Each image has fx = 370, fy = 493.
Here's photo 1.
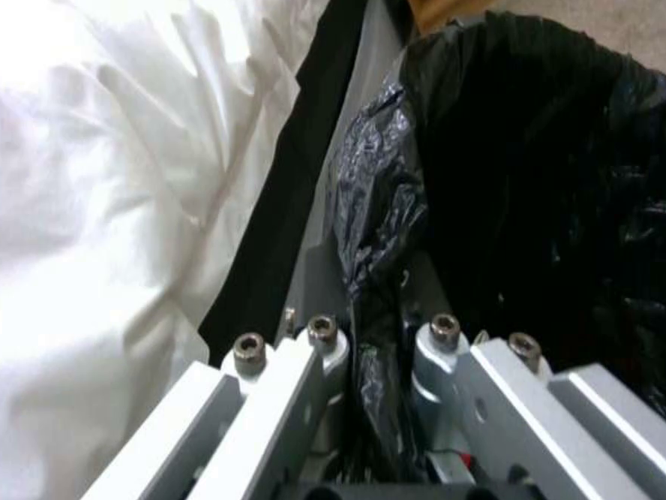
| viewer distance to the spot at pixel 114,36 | 30.2 cm |
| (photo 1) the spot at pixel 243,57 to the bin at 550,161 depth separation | 21.0 cm |
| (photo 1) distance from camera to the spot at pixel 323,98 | 65.6 cm |
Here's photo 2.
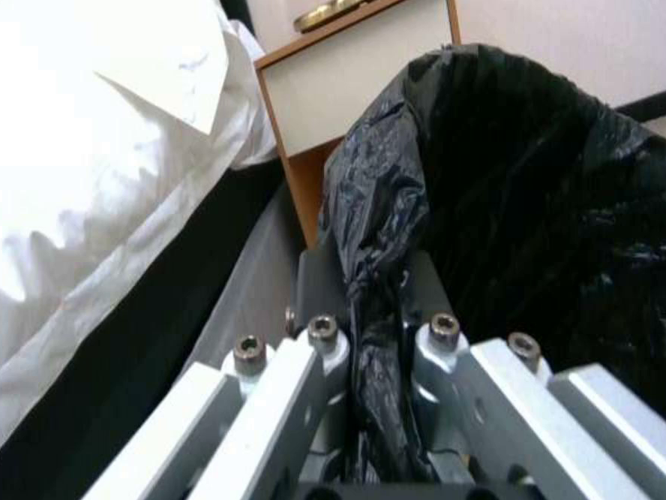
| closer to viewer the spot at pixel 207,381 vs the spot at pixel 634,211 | The spot at pixel 207,381 |
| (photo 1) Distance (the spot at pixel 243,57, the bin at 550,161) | 32.1 cm |
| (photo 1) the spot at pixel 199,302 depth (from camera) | 31.9 cm |
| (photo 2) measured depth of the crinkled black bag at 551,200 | 20.0 cm |
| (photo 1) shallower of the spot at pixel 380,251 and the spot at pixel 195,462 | The spot at pixel 195,462 |
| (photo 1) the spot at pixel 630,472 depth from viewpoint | 6.7 cm |
